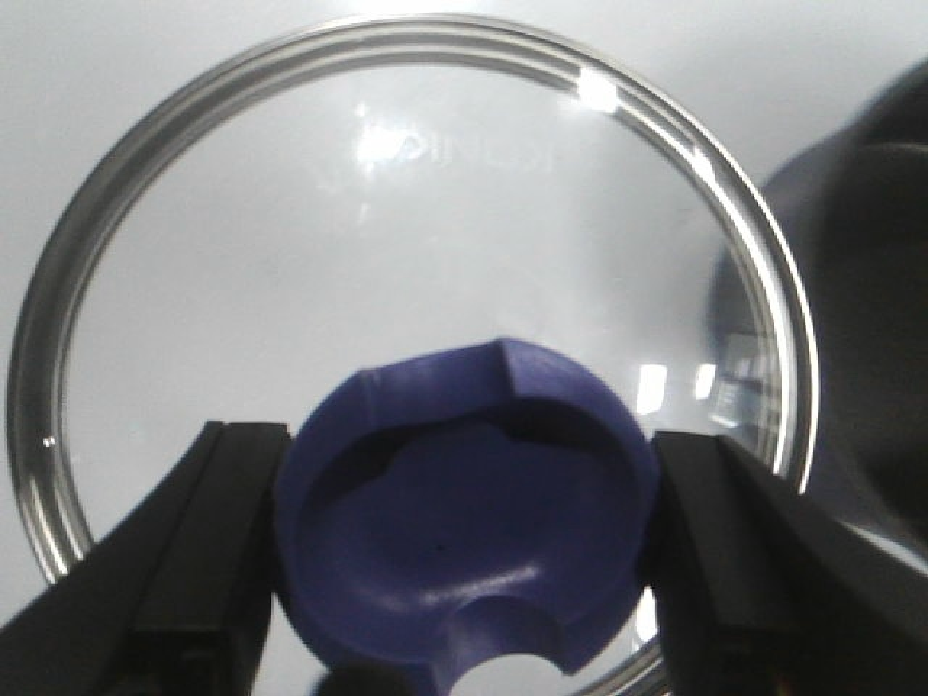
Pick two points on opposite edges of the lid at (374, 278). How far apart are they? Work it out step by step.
Physical size: about 16.2 cm
Edges: (20, 323), (775, 229)
Size in pixels = sqrt((775 - 20)^2 + (323 - 229)^2) = 761 px
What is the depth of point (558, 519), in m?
0.098
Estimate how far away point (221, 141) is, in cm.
28.9
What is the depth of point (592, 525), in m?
0.097
